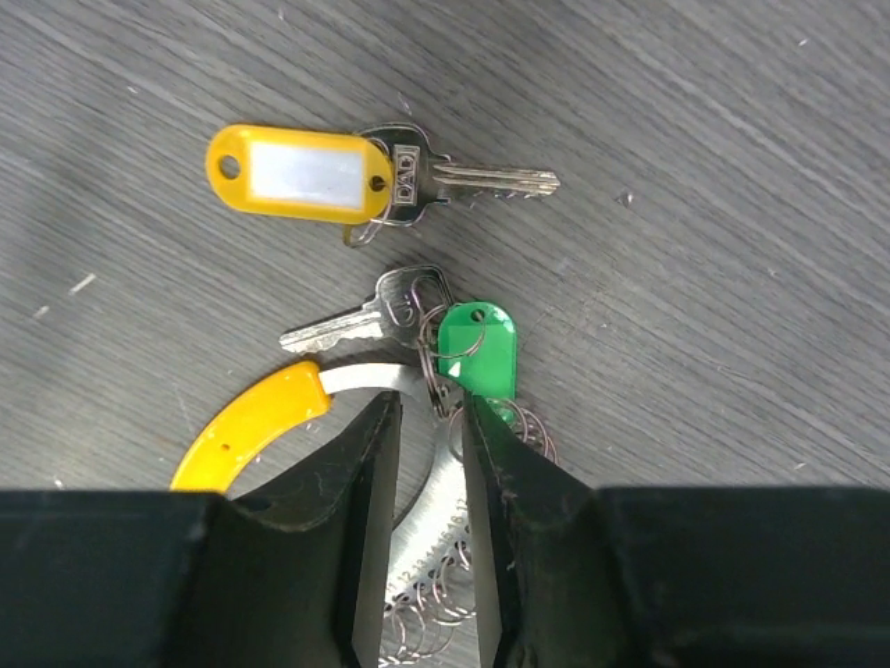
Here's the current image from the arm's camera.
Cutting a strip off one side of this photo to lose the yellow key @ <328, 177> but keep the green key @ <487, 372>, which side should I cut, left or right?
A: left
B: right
A
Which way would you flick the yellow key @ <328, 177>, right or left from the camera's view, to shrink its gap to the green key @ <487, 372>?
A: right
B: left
A
